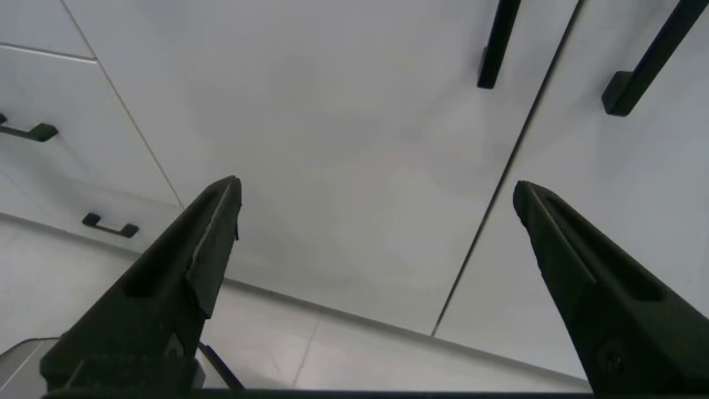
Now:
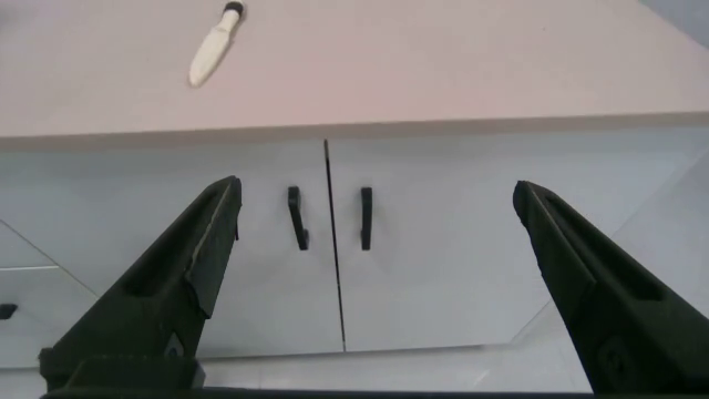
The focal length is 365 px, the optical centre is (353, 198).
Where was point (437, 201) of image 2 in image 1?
out of view
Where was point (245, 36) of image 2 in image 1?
out of view
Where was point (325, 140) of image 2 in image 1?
out of view
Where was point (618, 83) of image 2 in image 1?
out of view
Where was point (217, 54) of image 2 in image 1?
out of view
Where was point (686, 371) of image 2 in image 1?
on the gripper
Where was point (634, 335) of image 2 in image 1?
on the gripper
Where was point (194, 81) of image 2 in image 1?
out of view
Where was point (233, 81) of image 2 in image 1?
out of view
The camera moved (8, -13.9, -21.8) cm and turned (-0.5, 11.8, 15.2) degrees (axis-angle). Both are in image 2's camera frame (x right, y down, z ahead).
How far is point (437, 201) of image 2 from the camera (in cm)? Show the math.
In image 1: out of view, so can't triangulate
Depth by eye ≈ 43.1 cm
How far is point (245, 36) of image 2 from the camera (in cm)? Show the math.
In image 1: out of view, so can't triangulate
Depth by eye ≈ 41.5 cm
